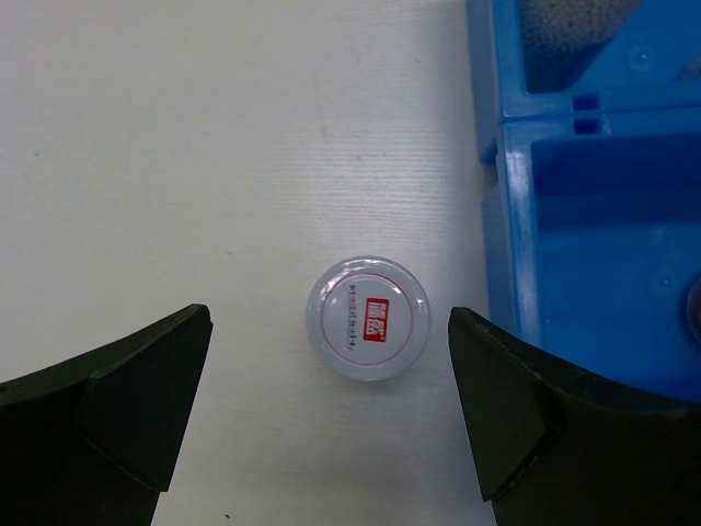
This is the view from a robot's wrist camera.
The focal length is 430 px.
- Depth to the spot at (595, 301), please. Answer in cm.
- In camera coordinates, the spot at (595, 301) has a depth of 28.2 cm.
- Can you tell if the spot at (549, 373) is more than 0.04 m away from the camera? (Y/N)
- Y
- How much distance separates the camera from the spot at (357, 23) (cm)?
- From where the picture was taken, the spot at (357, 23) is about 31.5 cm away.
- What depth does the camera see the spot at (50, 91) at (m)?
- The distance from the camera to the spot at (50, 91) is 0.343 m.
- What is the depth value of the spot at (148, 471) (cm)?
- The estimated depth of the spot at (148, 471) from the camera is 10.5 cm.
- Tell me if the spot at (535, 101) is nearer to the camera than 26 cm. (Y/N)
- Y
